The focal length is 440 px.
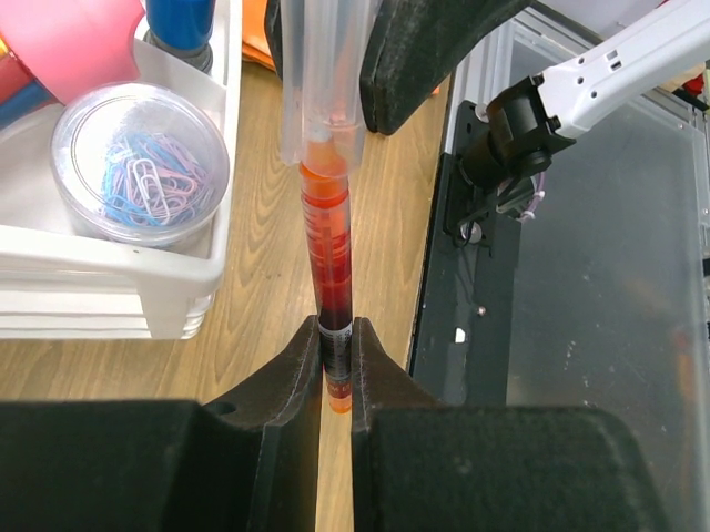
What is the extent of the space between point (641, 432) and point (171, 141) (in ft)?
2.163

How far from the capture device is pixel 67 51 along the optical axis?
0.457 feet

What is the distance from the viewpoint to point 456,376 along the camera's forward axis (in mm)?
483

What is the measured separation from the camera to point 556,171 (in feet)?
2.060

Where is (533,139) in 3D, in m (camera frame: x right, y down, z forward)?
(0.174, -0.131, 0.429)

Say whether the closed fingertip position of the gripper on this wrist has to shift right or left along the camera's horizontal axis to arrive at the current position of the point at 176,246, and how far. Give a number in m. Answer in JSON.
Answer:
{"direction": "left", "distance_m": 0.067}

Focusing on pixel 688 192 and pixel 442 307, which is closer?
pixel 442 307

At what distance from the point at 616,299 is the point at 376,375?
635mm

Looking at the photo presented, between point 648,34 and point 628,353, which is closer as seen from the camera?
point 648,34

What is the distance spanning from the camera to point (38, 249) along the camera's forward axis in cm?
13.8

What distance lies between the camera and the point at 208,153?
173 mm

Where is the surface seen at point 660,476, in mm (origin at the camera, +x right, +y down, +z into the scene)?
(398, 270, 565)

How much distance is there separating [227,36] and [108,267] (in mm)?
138

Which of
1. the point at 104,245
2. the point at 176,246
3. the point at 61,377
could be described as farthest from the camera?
the point at 61,377

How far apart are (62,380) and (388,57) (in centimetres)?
38.8

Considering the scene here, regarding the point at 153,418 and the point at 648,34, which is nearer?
the point at 153,418

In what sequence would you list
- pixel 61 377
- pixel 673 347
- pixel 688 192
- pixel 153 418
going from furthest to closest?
pixel 688 192, pixel 673 347, pixel 61 377, pixel 153 418

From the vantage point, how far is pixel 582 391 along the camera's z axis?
0.548 m

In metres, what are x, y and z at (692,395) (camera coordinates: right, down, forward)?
(0.490, 0.181, 0.628)

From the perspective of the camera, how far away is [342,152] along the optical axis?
0.080 meters

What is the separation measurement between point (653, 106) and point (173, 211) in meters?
0.892

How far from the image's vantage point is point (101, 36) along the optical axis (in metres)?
0.141

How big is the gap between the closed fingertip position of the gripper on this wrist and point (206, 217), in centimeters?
7.2

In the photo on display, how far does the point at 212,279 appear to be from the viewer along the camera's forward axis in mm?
184

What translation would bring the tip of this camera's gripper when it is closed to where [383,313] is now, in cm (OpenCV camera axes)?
(3.3, 2.6, 31.8)

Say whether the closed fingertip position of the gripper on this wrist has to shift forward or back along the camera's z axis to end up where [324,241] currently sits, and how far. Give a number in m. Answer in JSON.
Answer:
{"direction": "back", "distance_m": 0.050}

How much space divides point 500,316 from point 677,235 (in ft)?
1.358
